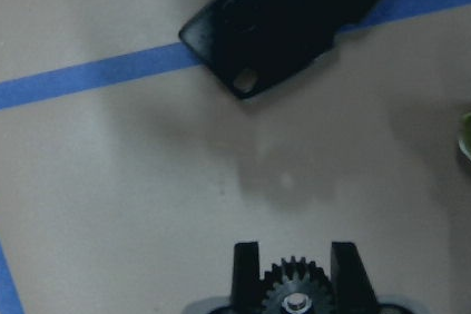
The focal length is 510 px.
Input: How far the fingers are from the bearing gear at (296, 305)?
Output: 1.0 cm
